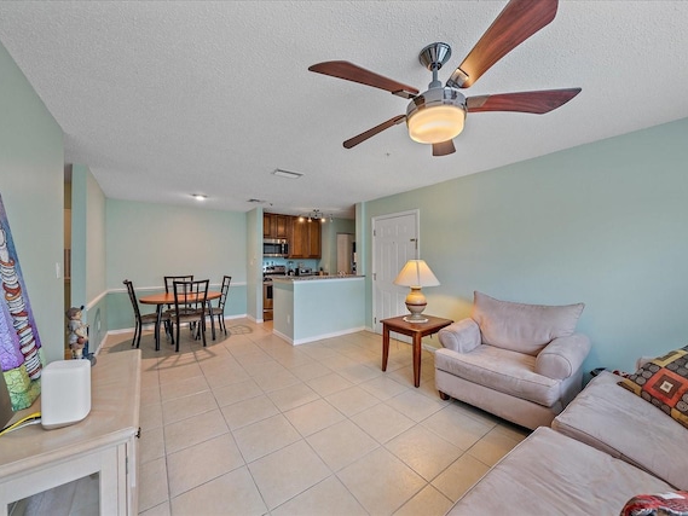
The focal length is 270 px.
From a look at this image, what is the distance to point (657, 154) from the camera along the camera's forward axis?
2012 mm

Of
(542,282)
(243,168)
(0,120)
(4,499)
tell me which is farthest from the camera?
(243,168)

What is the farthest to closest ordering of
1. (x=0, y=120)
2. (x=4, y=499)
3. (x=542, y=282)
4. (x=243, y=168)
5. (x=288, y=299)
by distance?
(x=288, y=299) > (x=243, y=168) > (x=542, y=282) > (x=0, y=120) > (x=4, y=499)

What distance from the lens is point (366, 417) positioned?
7.42 feet

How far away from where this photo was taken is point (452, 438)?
1.96 metres

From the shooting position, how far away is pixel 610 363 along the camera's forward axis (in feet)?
7.35

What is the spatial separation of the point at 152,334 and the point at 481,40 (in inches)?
234

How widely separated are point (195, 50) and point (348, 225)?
20.1 ft

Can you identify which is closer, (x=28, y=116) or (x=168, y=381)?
(x=28, y=116)

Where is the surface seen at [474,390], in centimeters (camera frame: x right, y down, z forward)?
(110, 111, 219)

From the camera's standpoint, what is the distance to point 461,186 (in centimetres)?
341

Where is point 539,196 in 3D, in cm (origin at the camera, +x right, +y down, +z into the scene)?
(205, -64, 269)

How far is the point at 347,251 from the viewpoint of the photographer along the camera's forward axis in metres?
7.42

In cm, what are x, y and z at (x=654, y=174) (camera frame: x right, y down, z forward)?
(252, -67, 203)

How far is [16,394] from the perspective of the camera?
1.18 meters

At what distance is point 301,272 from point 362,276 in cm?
252

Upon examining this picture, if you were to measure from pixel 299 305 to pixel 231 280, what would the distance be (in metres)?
2.53

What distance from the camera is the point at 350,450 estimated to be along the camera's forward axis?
6.19 ft

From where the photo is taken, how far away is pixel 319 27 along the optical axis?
124cm

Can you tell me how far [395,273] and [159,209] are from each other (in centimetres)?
456

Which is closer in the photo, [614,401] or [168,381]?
[614,401]

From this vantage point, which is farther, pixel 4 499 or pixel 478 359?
pixel 478 359

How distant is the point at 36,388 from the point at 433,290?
142 inches
